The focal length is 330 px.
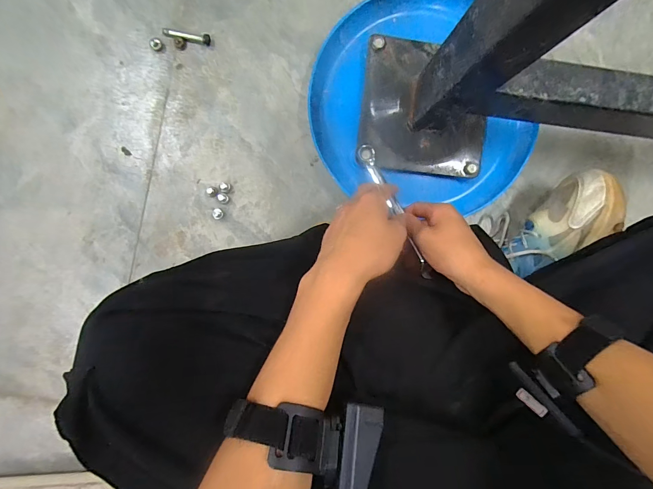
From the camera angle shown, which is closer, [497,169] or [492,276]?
[492,276]

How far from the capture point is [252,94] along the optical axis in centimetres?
43.3

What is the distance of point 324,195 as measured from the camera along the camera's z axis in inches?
17.41

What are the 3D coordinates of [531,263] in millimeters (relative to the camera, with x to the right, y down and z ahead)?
(241, 22, 385)

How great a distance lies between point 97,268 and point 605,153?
2.330ft

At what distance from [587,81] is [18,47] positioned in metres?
0.660

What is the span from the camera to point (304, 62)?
1.417ft

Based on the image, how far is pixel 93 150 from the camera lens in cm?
42.8

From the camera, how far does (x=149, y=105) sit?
430mm

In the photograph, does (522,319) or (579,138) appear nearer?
(522,319)

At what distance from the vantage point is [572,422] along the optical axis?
26.5 centimetres

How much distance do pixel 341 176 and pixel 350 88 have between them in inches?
4.78

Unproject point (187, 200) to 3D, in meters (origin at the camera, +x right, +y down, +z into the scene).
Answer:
(-0.185, -0.059, 0.436)

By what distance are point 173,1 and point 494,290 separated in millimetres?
509

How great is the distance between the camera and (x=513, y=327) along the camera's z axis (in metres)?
0.280

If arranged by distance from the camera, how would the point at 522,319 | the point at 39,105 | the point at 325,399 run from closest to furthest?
1. the point at 325,399
2. the point at 522,319
3. the point at 39,105

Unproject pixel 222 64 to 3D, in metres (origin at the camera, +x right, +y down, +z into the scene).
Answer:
(-0.136, -0.237, 0.430)

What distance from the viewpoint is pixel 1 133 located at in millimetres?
420

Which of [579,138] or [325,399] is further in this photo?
[579,138]

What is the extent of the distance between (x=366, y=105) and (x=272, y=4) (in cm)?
18.3

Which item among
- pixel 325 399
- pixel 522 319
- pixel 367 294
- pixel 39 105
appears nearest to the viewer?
pixel 325 399

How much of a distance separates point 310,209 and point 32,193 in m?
0.363

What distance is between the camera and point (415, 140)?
0.415m
